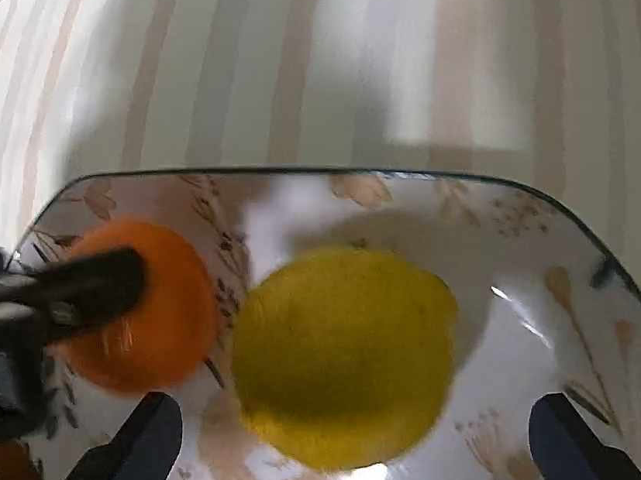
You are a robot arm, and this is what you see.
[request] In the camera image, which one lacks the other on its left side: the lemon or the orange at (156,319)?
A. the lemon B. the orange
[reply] B. the orange
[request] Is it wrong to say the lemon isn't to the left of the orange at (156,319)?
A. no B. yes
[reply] A. no
